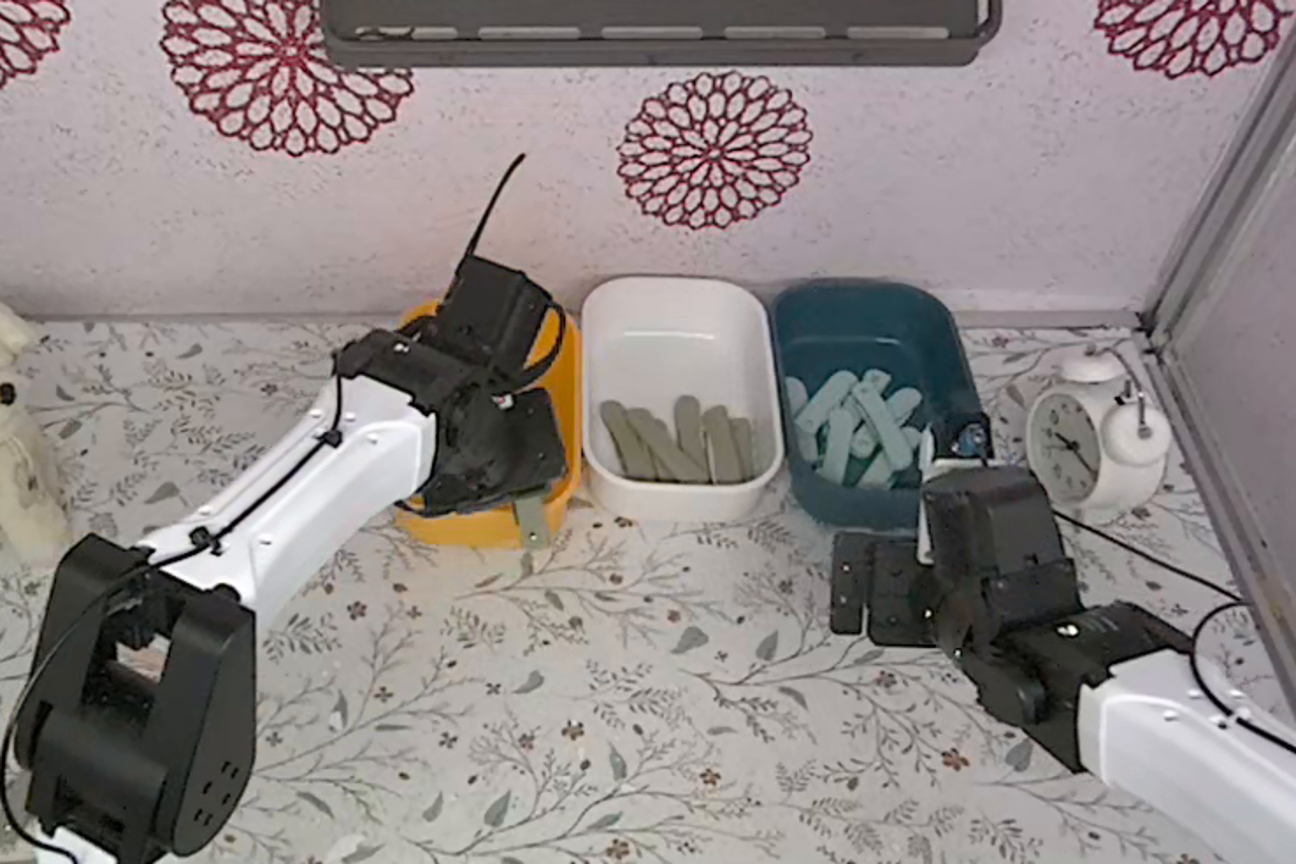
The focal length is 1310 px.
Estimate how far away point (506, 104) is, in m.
1.105
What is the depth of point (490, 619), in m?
1.036
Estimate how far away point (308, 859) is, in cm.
90.8
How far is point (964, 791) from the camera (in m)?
0.945
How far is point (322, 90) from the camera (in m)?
1.092
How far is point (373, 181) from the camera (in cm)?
116.4
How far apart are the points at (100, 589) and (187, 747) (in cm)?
7.8
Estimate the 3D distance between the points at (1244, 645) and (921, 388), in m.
0.330
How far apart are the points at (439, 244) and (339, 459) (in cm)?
59.5
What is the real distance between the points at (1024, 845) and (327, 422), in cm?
59.9
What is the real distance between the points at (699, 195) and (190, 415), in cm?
50.0
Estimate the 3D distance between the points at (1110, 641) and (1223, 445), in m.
0.694
